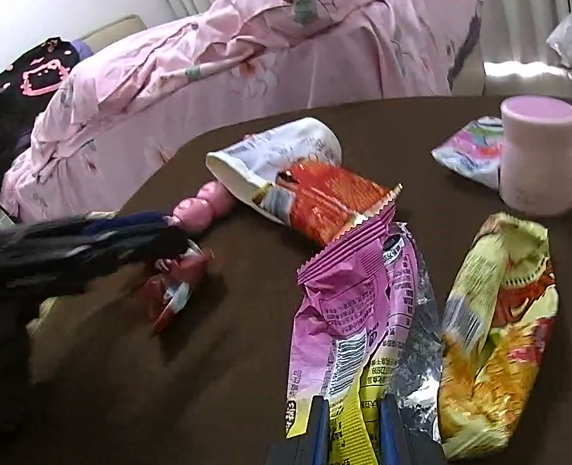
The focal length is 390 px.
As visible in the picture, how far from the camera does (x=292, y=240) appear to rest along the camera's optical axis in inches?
10.42

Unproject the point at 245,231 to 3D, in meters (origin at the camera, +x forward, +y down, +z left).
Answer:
(0.293, -0.001, 0.030)

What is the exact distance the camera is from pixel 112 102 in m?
0.704

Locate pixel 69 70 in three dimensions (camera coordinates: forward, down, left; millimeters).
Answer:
(1934, -1000, 1288)

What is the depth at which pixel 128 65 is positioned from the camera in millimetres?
742

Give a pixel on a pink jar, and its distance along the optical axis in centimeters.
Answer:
[537,163], 19.7 centimeters

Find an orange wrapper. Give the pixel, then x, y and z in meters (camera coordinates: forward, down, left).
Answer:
[333, 194], at (0.242, -0.024, -0.029)

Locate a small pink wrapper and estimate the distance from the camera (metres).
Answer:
[470,149], 0.283 metres

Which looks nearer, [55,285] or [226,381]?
[55,285]

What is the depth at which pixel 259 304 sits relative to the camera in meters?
0.224

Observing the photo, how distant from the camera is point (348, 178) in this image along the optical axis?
25.5 cm

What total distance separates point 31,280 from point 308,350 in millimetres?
128

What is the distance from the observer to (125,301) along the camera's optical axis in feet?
0.914

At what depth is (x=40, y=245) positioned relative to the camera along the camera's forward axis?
15.7cm

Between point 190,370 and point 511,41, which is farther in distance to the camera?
point 511,41

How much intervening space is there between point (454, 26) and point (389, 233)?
107.6 cm

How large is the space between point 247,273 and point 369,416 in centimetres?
16.1

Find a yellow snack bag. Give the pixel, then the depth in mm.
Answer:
(498, 329), 123 mm

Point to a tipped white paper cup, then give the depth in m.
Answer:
[276, 157], 0.302 m

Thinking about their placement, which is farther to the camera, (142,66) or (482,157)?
(142,66)

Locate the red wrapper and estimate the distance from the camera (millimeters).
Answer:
[174, 290], 233 millimeters

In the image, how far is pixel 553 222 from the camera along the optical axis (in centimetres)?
20.2

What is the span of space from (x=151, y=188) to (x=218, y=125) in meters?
0.283
